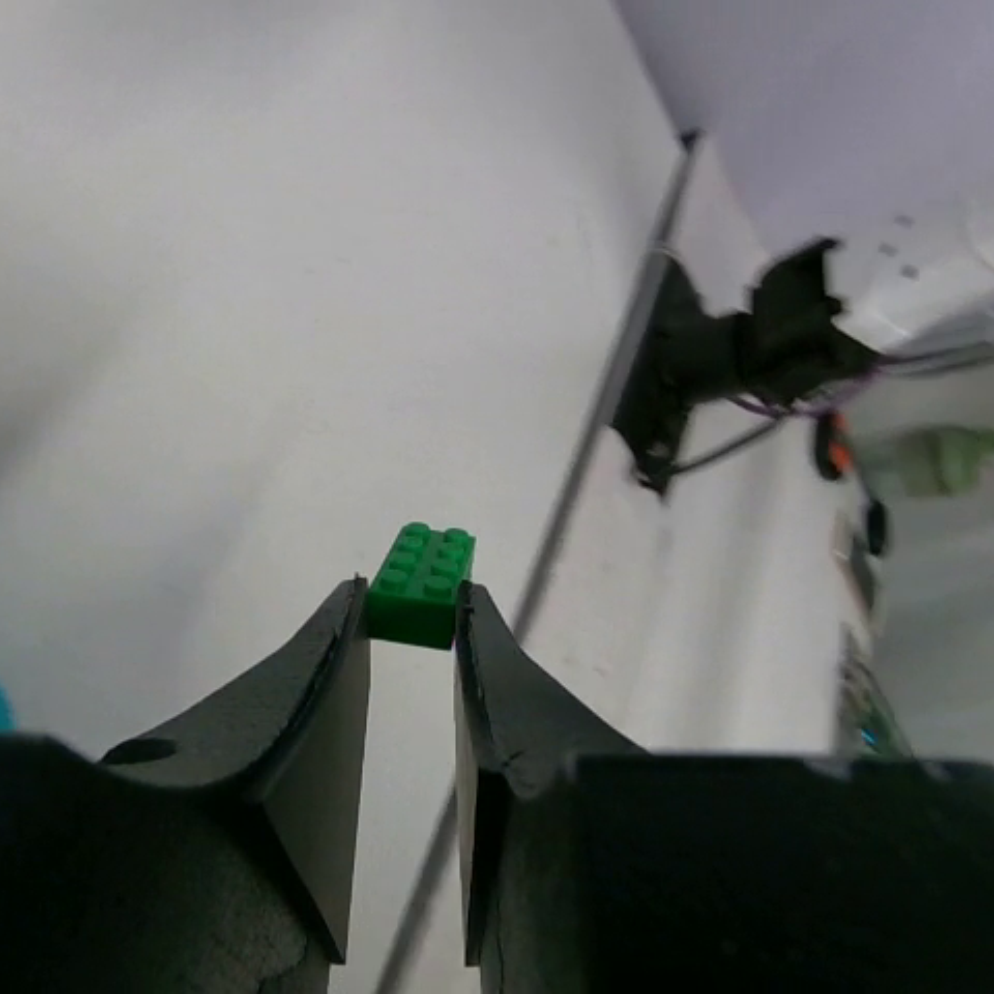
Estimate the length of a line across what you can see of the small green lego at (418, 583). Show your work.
True span ~ 1.4 cm
Opposite edges: (374, 576), (456, 590)
Span in the image = sqrt((456 - 374)**2 + (590 - 576)**2) = 83 px
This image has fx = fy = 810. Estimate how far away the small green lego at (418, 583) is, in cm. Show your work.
Depth = focal length * true span / span in the image = 810 * 1.4 / 83 = 13.7 cm
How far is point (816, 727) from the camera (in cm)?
80.8
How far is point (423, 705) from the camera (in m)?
0.089
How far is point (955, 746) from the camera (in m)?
1.332
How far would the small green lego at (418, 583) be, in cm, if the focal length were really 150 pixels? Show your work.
Depth = focal length * true span / span in the image = 150 * 1.4 / 83 = 2.5 cm
